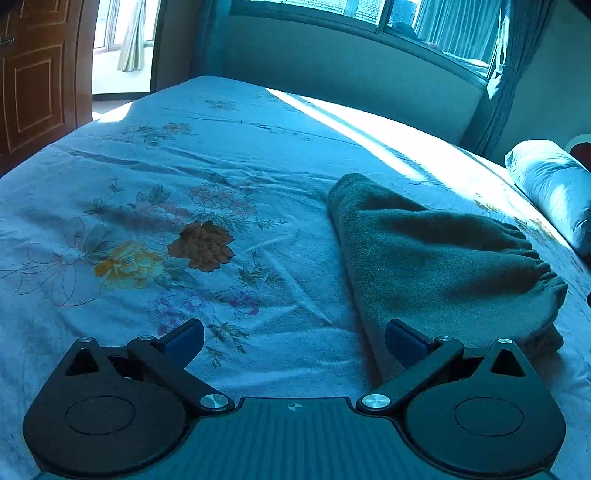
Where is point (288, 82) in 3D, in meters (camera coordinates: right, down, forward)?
(-0.040, -0.951, 1.295)

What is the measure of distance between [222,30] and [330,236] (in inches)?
57.81

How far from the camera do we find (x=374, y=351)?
0.188 meters

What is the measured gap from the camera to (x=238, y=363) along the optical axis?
6.77 inches

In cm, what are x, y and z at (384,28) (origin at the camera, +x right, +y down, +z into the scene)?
(51.5, -132.6, 113.0)

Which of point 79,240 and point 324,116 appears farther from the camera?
point 324,116

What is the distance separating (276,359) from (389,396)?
0.127 meters

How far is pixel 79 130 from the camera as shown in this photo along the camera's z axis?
0.366 m

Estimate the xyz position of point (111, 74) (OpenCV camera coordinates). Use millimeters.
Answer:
(-2242, -2218, 2235)

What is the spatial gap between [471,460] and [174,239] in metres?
0.261

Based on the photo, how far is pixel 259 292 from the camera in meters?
0.221

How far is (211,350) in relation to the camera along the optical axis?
0.572 ft

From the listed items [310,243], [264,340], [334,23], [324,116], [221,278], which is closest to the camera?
[264,340]

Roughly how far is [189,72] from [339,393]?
1.550 metres

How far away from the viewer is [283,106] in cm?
73.5

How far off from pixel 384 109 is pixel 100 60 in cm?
343.0

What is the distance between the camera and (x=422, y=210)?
302mm

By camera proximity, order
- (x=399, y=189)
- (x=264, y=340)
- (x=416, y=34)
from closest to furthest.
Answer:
(x=264, y=340) < (x=399, y=189) < (x=416, y=34)

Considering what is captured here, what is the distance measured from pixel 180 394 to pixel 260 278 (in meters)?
0.169

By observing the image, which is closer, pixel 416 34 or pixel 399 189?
pixel 399 189

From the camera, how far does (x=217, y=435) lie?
0.050 metres

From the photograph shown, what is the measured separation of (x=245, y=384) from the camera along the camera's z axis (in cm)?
16.1

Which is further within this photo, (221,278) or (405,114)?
(405,114)
